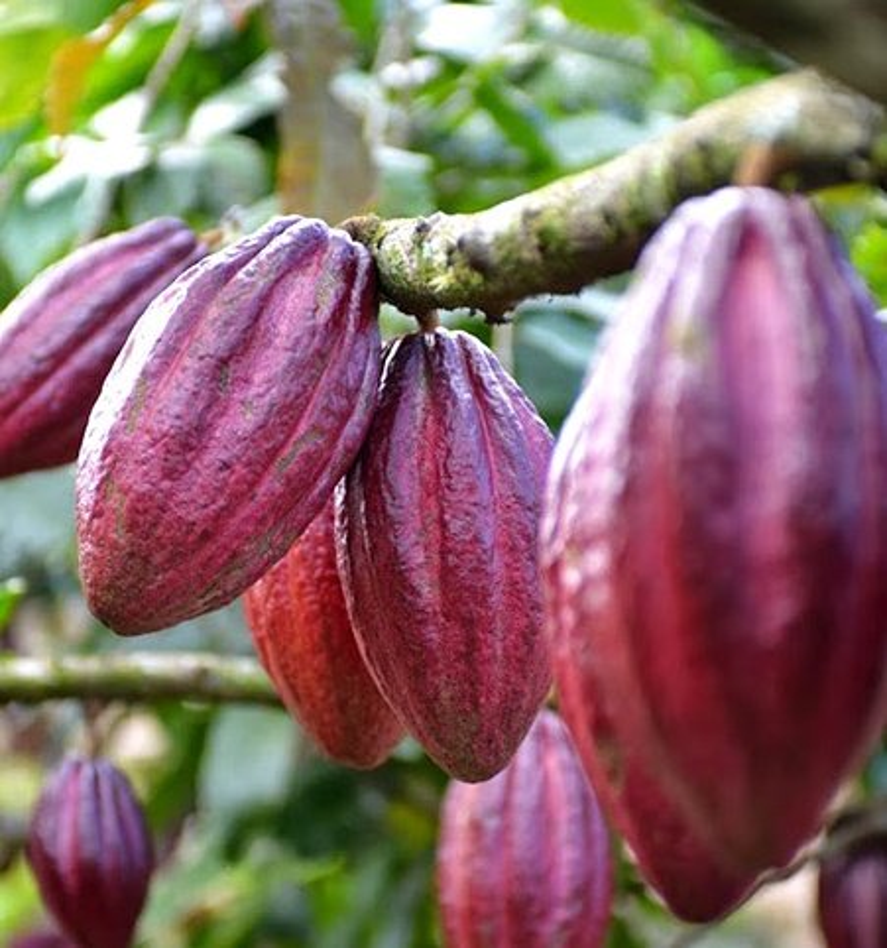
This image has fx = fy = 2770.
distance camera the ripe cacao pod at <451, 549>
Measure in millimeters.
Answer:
approximately 1073 millimeters
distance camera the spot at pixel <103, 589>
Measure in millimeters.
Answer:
approximately 1066 millimeters
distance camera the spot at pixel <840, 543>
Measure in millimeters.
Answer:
approximately 865 millimeters
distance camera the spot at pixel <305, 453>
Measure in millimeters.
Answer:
approximately 1055 millimeters
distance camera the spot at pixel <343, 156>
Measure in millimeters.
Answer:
approximately 1531 millimeters
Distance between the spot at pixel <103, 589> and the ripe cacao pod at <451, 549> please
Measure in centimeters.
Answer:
approximately 13.5 centimeters
